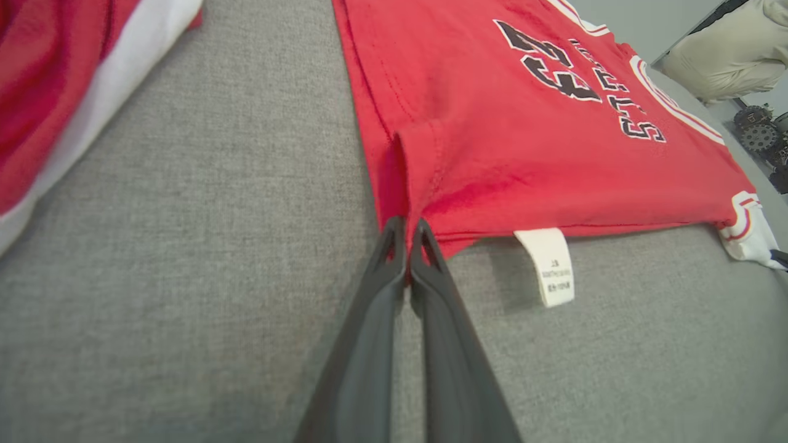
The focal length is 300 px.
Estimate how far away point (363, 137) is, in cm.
12.8
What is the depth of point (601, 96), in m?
0.25
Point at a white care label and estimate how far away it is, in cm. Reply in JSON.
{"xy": [543, 242], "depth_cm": 12.3}
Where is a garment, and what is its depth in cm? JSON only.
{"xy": [526, 136], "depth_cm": 16.5}
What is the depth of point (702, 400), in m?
0.15
